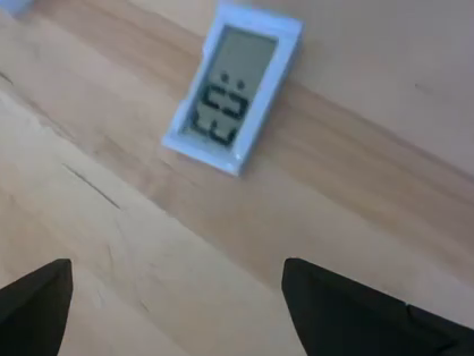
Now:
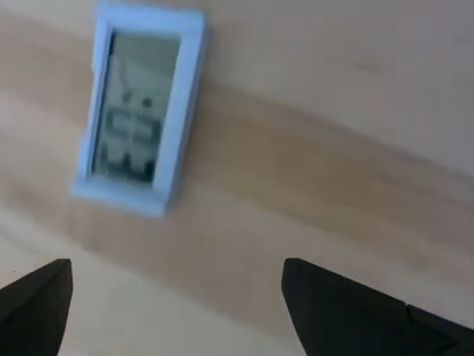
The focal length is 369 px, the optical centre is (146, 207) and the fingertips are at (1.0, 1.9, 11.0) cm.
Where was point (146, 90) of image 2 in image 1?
[242, 75]
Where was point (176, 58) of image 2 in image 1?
[272, 54]
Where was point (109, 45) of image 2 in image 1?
[220, 37]
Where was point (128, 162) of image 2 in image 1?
[214, 128]
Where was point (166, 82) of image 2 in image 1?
[259, 72]
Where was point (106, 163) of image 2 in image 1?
[195, 126]
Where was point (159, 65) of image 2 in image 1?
[256, 57]
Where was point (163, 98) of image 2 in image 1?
[255, 83]
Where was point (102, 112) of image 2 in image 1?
[202, 86]
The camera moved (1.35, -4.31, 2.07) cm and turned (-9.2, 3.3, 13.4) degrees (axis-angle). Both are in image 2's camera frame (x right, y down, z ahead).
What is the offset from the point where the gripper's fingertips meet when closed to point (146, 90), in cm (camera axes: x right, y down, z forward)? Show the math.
Same point in image 1: (242, 75)
Lens distortion: small
Corrected for the turn = (242, 75) rotated by (9.2, -3.3, -13.4) degrees = (184, -12)
Shift in y = -12 - 90 = -102 px
Pixels from centre = -12 - 207 = -219 px
Depth = (focal length * move down - pixels from centre * move ahead) / shift = (369 * (-4.31) - (-219) * 2.07) / (-102) = (-1590.39 - (-453.33)) / (-102) = -1137.06 / (-102) = 11.1 cm
Right of the camera = (x - centre x) * depth / focal length = (146 - 146) * 11.1 / 369 = 0.0 cm
Down from the camera = (y - centre y) * depth / focal length = (90 - 207) * 11.1 / 369 = -3.5 cm
Offset = (right, down, depth) - fingertips = (0.0, -3.5, 11.1) - (1.0, 1.9, 11.0) = (-1.0, -5.4, 0.1) cm
Between the fingers? no
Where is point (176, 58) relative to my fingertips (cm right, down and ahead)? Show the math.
Same point in image 1: (272, 54)
Lens distortion: small
Corrected for the turn = (272, 54) rotated by (9.2, -3.3, -13.4) degrees = (210, -43)
Shift in y = -43 - 58 = -101 px
Pixels from centre = -43 - 207 = -250 px
Depth = (focal length * move down - pixels from centre * move ahead) / shift = (369 * (-4.31) - (-250) * 2.07) / (-101) = (-1590.39 - (-517.5)) / (-101) = -1072.89 / (-101) = 10.6 cm
Right of the camera = (x - centre x) * depth / focal length = (176 - 146) * 10.6 / 369 = 0.9 cm
Down from the camera = (y - centre y) * depth / focal length = (58 - 207) * 10.6 / 369 = -4.3 cm
Offset = (right, down, depth) - fingertips = (0.9, -4.3, 10.6) - (1.0, 1.9, 11.0) = (-0.1, -6.2, -0.4) cm
Between the fingers? no
